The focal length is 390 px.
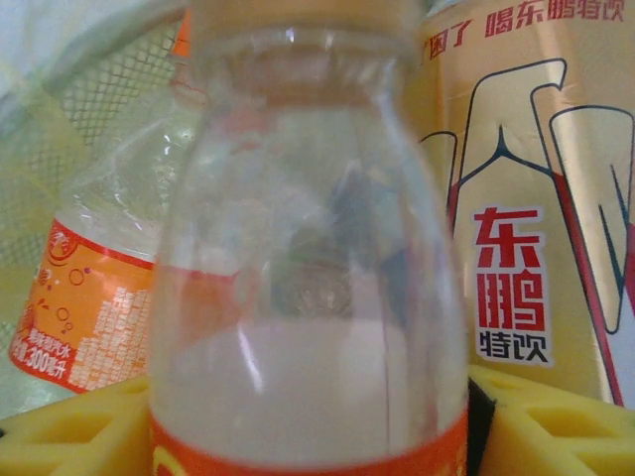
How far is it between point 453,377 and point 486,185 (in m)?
0.05

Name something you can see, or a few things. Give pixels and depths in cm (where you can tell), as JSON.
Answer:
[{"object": "orange-labelled bottle", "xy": [94, 317], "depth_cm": 9.9}, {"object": "orange band", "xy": [317, 463]}]

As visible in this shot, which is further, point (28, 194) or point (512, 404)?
point (28, 194)

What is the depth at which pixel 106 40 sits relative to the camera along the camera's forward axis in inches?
4.05

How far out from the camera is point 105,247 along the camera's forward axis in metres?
0.10

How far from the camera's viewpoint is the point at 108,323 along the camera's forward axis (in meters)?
0.10

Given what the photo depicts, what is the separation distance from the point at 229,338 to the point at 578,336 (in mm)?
76

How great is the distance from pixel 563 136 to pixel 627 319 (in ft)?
0.14

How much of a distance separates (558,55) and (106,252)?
0.385ft

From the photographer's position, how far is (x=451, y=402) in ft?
0.23

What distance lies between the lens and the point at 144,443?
0.07 metres

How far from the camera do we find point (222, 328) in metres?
0.07

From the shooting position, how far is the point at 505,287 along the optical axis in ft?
0.30

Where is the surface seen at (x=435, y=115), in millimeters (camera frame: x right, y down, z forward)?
(32, -32, 100)

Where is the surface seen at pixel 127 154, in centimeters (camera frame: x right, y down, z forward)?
(-4.9, -2.3, 10.3)

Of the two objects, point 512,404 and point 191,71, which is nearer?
point 512,404

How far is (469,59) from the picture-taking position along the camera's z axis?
0.312 feet
